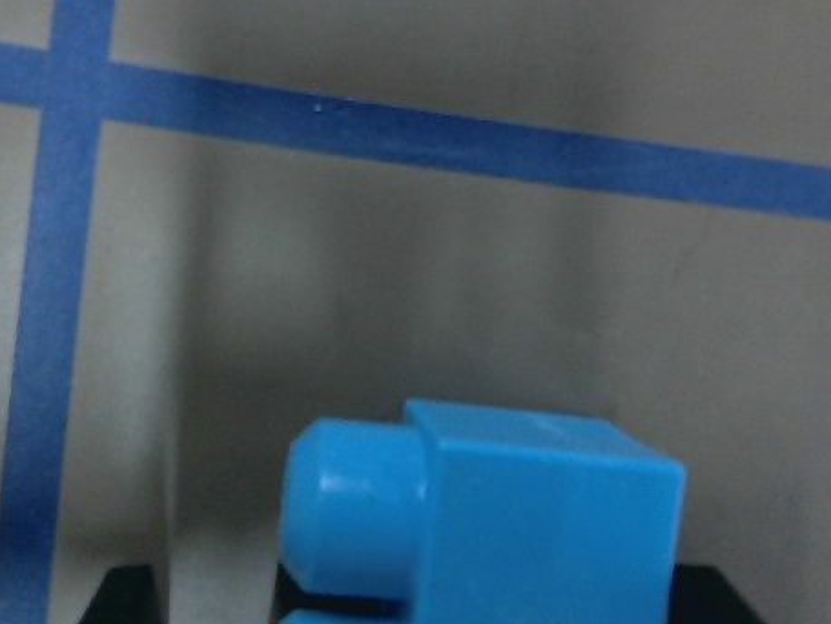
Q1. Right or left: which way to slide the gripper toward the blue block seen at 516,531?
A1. right

